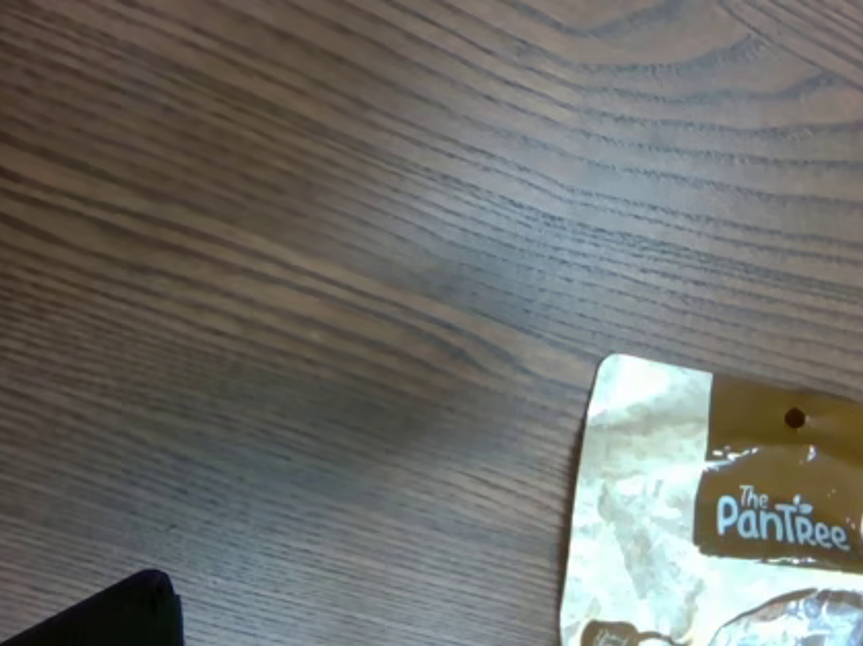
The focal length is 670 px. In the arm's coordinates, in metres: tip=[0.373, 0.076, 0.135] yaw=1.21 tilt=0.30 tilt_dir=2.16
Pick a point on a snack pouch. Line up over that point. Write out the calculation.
Snack pouch: at (761, 490)
Where the gripper would land: (441, 383)
Offset right in the picture: about 0.121 m
Offset up in the picture: about -0.044 m
Picture right, in the arm's axes = (cos(yaw), sin(yaw)) = (cos(1.21), sin(1.21)) = (0.353, 0.936)
Picture up, in the arm's axes = (-sin(yaw), cos(yaw)) = (-0.936, 0.353)
Move = offset right * picture right + offset up * picture up = 0.121 * (0.353, 0.936) + (-0.044) * (-0.936, 0.353) = (0.084, 0.098) m
Target = tip + move = (0.373, 0.076) + (0.084, 0.098) = (0.457, 0.174) m
Length of the move = sqrt(0.084^2 + 0.098^2) = 0.129 m
Lined up before moving (within 0.02 m)? 0.129 >= 0.02, so no
